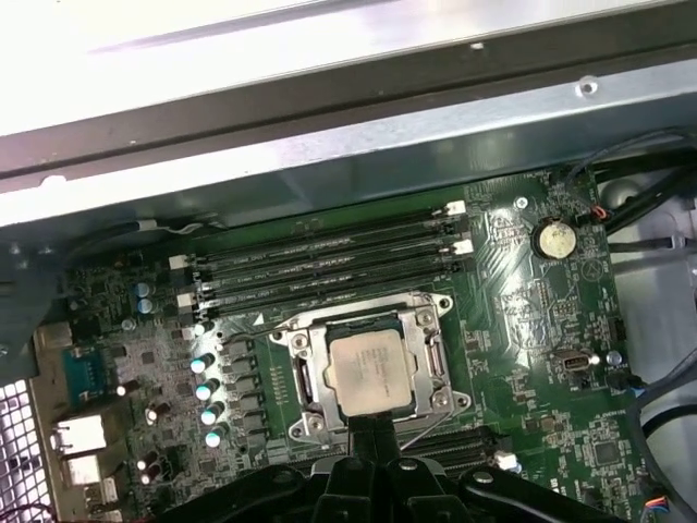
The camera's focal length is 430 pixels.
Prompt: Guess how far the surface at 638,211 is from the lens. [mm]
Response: 244 mm

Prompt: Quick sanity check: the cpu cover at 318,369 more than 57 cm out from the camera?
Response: No

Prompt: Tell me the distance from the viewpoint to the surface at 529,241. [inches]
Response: 9.4 in

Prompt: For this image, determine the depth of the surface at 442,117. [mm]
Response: 90 mm

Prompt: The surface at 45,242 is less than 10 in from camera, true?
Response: Yes

